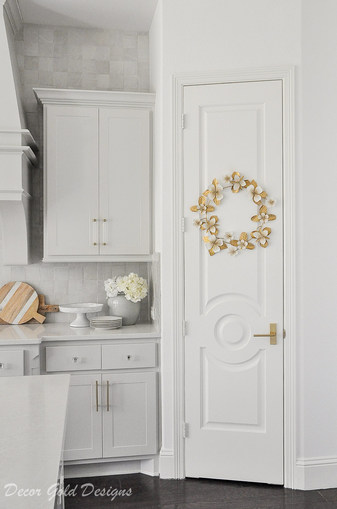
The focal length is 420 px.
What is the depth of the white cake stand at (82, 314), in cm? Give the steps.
Endpoints: (58, 307), (103, 307)
Actual span ≈ 31.4 cm
Span in the image = 103 - 58 = 45 px
Depth = focal length * actual span / span in the image = 420 * 31.4 / 45 = 293.1 cm
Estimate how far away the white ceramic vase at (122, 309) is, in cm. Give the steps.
Endpoints: (107, 304), (140, 304)
Actual span ≈ 23.8 cm
Span in the image = 140 - 107 = 33 px
Depth = focal length * actual span / span in the image = 420 * 23.8 / 33 = 302.9 cm
